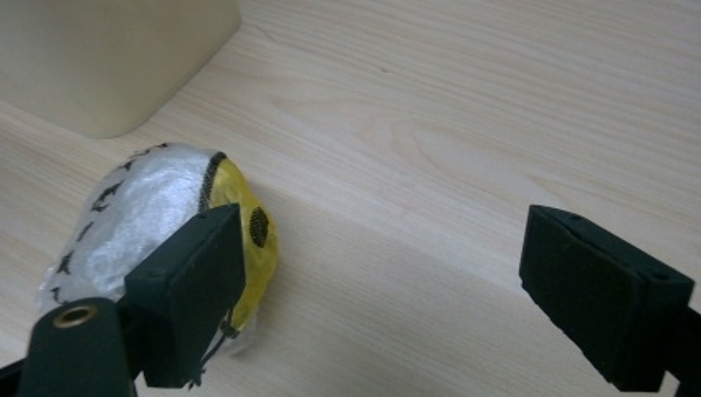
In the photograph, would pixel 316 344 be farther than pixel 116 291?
Yes

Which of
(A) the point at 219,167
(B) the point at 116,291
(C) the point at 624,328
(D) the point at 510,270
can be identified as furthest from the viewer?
(D) the point at 510,270

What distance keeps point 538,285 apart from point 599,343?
0.018 metres

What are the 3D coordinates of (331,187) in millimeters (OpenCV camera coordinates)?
(-10, -6, 195)

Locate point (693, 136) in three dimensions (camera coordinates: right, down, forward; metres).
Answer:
(0.213, -0.038, 0.222)

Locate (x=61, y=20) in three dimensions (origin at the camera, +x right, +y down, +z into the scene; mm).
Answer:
(-119, -74, 148)

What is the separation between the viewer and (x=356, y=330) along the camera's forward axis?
159mm

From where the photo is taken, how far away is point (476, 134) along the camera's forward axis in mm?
216

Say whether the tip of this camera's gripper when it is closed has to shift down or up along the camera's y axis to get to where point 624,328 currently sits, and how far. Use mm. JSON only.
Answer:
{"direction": "down", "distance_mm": 17}

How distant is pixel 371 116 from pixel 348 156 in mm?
33

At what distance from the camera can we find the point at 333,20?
0.266m

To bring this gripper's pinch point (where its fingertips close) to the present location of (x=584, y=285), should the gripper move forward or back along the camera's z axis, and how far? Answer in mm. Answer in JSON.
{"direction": "back", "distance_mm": 39}

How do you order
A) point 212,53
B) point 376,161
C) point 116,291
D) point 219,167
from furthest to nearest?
point 212,53
point 376,161
point 219,167
point 116,291

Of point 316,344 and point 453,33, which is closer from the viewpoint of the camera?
point 316,344

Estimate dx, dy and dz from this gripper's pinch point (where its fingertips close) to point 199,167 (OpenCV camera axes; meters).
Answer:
(-0.066, -0.018, 0.023)

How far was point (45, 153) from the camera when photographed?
20.0 centimetres

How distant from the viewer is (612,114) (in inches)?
8.98

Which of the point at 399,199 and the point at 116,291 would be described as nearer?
the point at 116,291

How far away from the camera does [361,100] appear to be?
0.744 feet

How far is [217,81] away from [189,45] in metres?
0.026

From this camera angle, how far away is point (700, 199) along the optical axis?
0.654 ft

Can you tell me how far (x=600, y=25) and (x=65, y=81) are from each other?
0.353m

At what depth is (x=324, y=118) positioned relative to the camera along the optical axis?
21.9cm

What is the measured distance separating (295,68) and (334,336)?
0.171 meters

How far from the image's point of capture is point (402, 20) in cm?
26.8

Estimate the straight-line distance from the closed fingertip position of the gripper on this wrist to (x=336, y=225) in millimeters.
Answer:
73

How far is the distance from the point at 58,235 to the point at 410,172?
182mm
